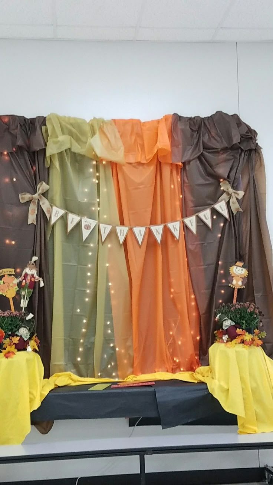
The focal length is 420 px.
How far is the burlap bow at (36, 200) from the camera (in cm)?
286.9
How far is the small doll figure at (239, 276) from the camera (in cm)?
283.0
